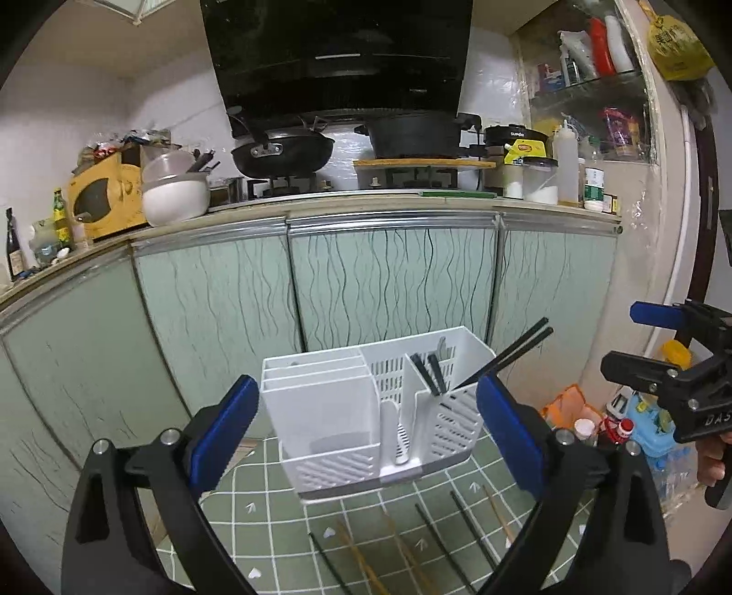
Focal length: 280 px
Is the wok at pixel (282, 154) less than 90 cm away from where the picture was taken?
Answer:
yes
Distance of the white slotted utensil holder at pixel (366, 412) from the lens? No need to be exact. Use a full sentence.
Answer:
The white slotted utensil holder at pixel (366, 412) appears at a camera distance of 26 cm.
Is the green tiled mat at pixel (275, 517) nearer to the point the photo was taken from than the pot at pixel (412, 135)?
Answer:
yes
Say which is more distant from the camera: the white bowl at pixel (176, 197) or pixel (424, 78). Use a full sentence.
Answer:
Measured from the camera, the farther of the white bowl at pixel (176, 197) and pixel (424, 78) is pixel (424, 78).
Which one's nearer, pixel (239, 294) or pixel (230, 473)? Use a full sentence.
Answer:
In this photo, of pixel (239, 294) and pixel (230, 473), the one closer to the camera is pixel (230, 473).
I want to know how far pixel (415, 428) is from the white slotted utensil holder at pixel (366, 412). No need to be exact. Use a full sentence.
Answer:
The distance of pixel (415, 428) from the white slotted utensil holder at pixel (366, 412) is about 6 cm.
distance camera pixel (351, 253)
No need to be exact. Use a full sentence.
Answer:
The depth at pixel (351, 253) is 57 cm.
